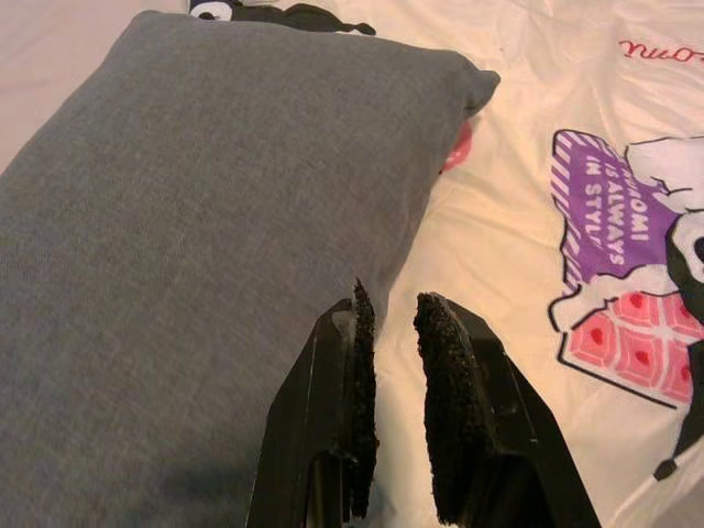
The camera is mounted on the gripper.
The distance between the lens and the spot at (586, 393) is 25.0 centimetres.
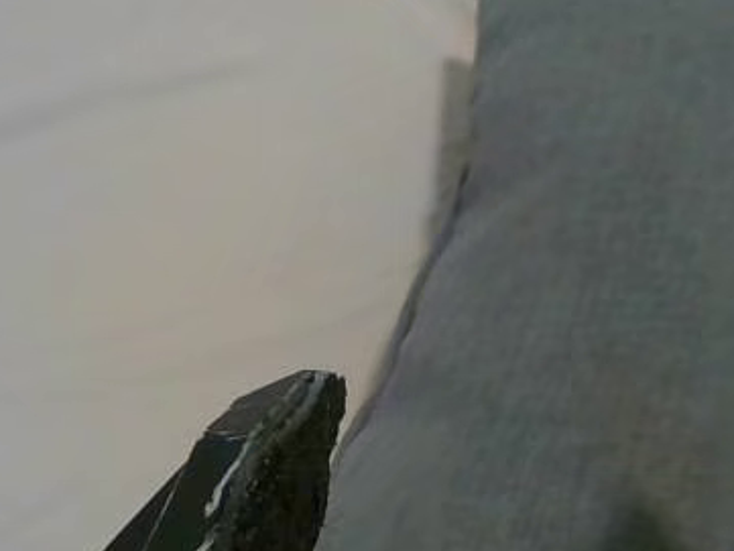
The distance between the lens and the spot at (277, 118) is 41.3 centimetres.
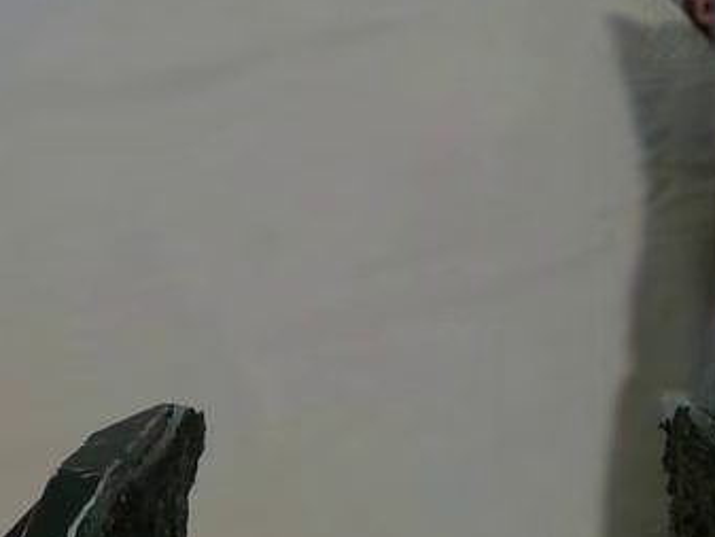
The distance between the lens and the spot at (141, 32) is 41.9 centimetres.
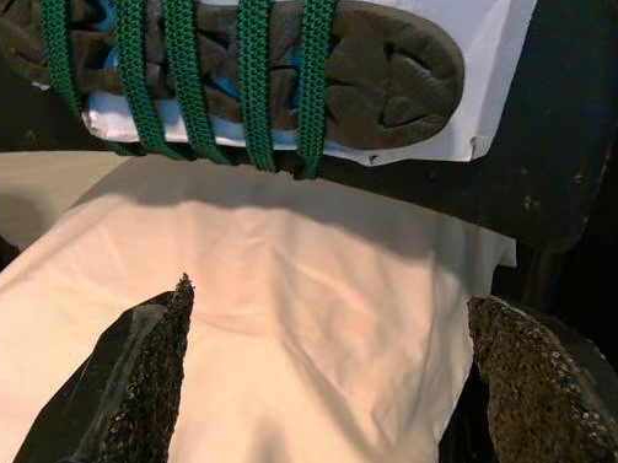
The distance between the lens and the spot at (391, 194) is 29.9 centimetres.
